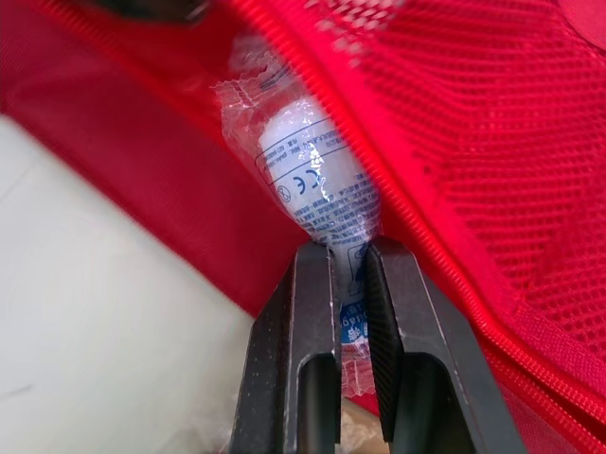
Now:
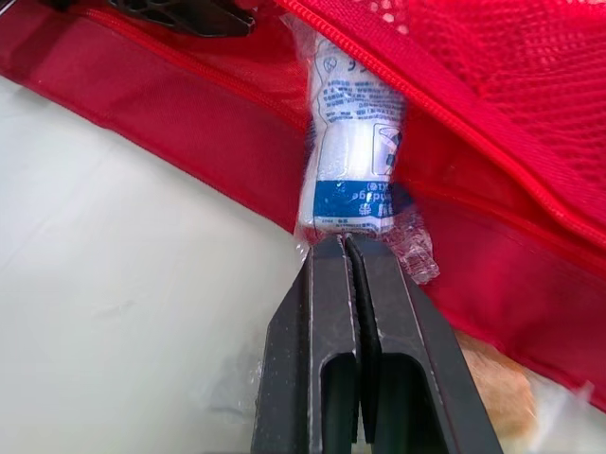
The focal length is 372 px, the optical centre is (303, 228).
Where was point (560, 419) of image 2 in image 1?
out of view
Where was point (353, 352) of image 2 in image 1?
on the gripper
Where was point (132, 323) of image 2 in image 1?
[36, 386]
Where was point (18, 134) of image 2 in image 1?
out of view
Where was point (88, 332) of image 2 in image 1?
out of view
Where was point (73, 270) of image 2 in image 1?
out of view
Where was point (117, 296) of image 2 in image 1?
[17, 354]
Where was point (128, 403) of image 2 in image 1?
out of view
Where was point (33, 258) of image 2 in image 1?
out of view
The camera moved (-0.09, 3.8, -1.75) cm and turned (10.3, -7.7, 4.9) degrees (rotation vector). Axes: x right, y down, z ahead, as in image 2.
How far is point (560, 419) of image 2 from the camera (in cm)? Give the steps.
Match in image 1: out of view, so can't triangulate
Depth: about 10.5 cm
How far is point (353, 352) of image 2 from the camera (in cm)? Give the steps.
Match in image 1: it moves with the camera, so can't triangulate
Depth: about 5.7 cm
